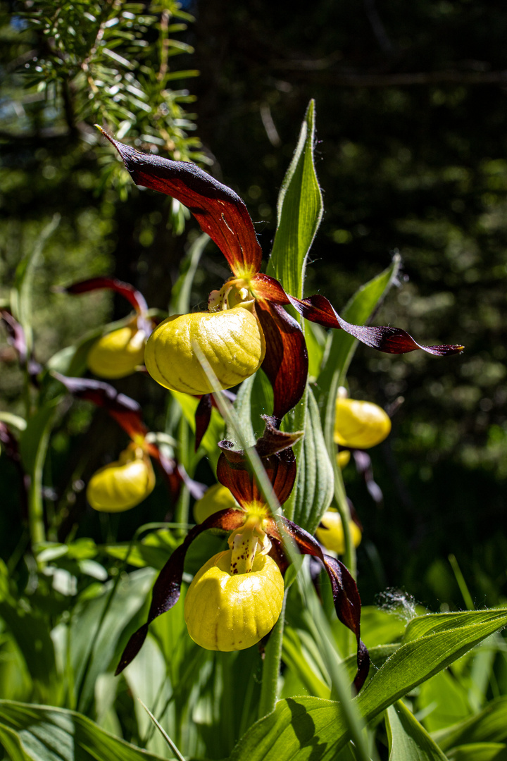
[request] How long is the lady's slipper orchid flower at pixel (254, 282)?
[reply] Approximately 3.8 inches
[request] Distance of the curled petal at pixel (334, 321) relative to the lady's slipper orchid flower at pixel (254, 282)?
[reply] Approximately 1.1 inches
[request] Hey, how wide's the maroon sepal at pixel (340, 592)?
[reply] Approximately 0.3 inches
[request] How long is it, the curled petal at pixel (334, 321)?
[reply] Approximately 2.1 inches
